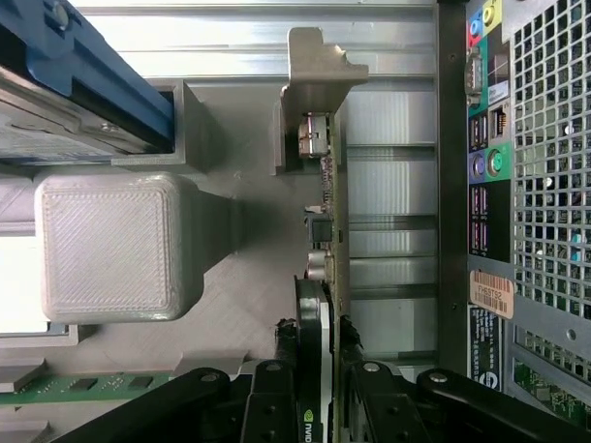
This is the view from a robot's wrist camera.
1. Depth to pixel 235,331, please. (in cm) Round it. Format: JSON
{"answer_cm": 21}
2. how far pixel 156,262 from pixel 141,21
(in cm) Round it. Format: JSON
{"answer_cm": 20}
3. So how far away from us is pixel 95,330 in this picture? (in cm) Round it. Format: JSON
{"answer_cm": 21}
